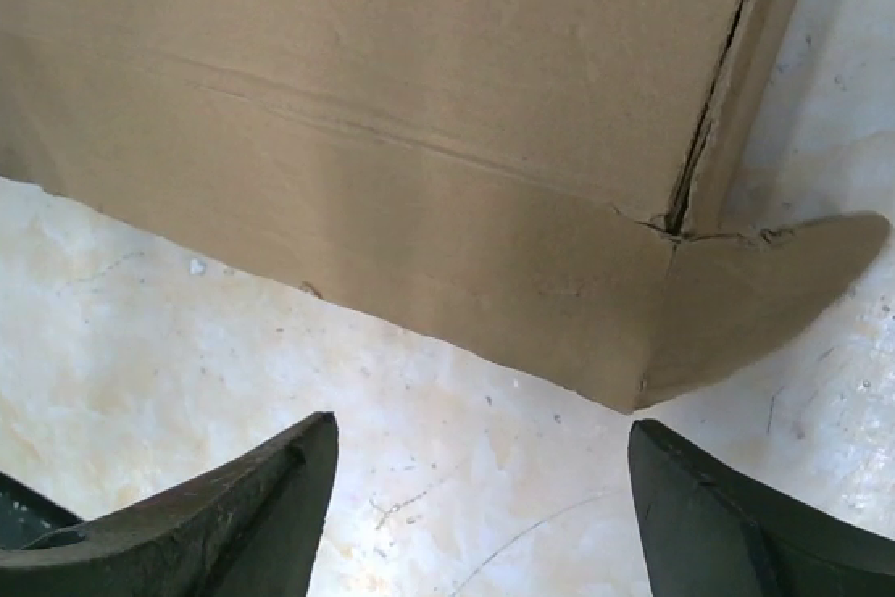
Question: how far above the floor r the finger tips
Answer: roughly 0.065 m

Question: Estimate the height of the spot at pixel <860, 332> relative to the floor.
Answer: roughly 0.000 m

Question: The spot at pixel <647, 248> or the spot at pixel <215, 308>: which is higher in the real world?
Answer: the spot at pixel <647, 248>

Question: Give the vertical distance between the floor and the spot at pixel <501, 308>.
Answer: roughly 0.068 m

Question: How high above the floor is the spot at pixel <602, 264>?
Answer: roughly 0.073 m

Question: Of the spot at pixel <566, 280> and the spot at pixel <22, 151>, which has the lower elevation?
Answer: the spot at pixel <22, 151>

